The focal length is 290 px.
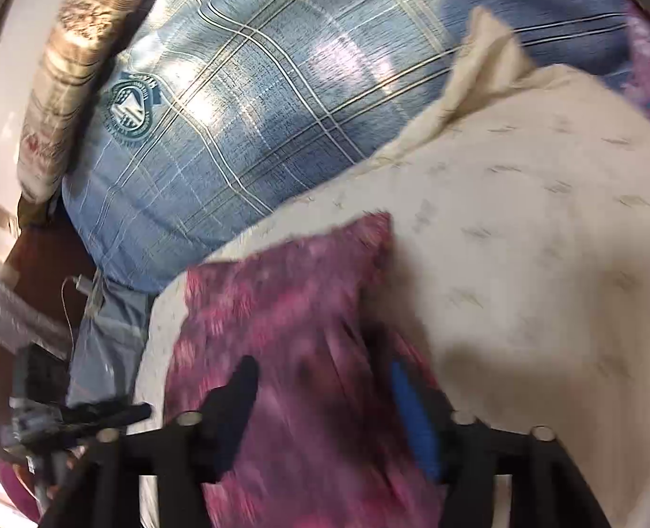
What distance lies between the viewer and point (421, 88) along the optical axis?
23.8 centimetres

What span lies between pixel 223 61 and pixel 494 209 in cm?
32.9

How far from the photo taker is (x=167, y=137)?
363 mm

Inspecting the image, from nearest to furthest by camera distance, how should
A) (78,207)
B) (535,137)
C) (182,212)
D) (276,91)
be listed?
(535,137) < (276,91) < (182,212) < (78,207)

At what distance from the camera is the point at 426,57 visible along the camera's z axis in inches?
8.45

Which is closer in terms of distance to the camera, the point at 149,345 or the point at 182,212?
the point at 182,212

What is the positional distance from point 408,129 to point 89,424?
1.347ft

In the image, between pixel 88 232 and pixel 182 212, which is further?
pixel 88 232

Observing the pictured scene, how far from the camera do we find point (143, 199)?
1.468 ft

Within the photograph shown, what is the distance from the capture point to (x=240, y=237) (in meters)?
0.412

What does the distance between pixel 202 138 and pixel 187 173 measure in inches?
2.58

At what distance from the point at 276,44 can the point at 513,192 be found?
275 mm

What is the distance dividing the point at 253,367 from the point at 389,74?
0.280 meters

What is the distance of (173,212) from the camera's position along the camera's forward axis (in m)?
0.446

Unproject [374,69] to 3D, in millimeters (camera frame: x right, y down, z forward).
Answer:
(50, -195, 241)

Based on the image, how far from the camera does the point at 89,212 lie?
51.4cm

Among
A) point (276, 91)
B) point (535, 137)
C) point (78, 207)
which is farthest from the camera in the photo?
point (78, 207)

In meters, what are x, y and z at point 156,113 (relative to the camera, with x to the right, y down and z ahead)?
(-0.247, -0.229, 0.339)

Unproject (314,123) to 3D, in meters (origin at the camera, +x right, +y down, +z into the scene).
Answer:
(-0.012, -0.159, 0.303)

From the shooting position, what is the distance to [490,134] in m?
0.200

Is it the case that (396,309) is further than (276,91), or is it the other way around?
(276,91)

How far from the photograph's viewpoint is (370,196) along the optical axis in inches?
10.56

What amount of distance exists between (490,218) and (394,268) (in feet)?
0.259
